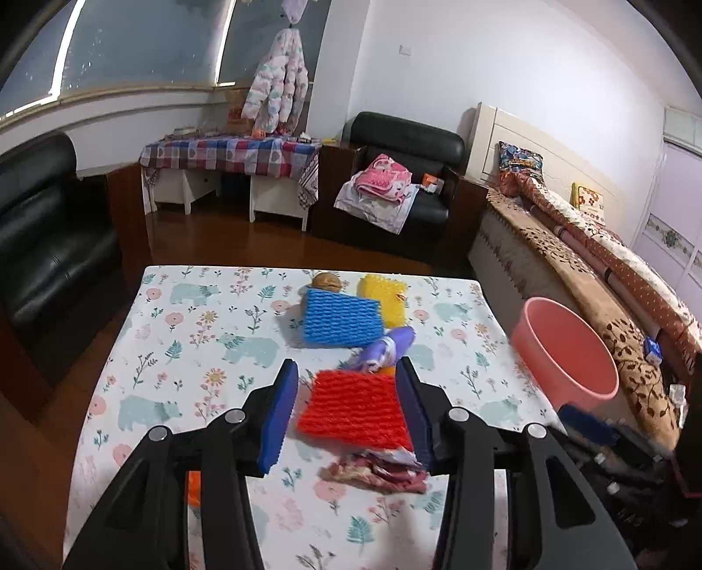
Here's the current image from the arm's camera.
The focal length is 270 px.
Compare the depth of the spot at pixel (390, 482) and the spot at pixel (377, 251). Which is farther? -> The spot at pixel (377, 251)
does the spot at pixel (401, 520) sit closer to the lens than the spot at pixel (227, 325) does
(yes/no) -> Yes
What is the Euclidean distance between the spot at pixel (300, 182) and the spot at pixel (227, 325)? -> About 125 centimeters
Measure the straight-line distance from the spot at pixel (390, 482) to the spot at pixel (401, 520). -> About 3 centimeters
From the camera, how far is the spot at pixel (300, 182)? -> About 134 centimeters
what depth is the spot at pixel (276, 202) at -> About 152 centimeters
If I'm looking through this camera, how far away is the spot at pixel (515, 171)? -> About 144 centimeters
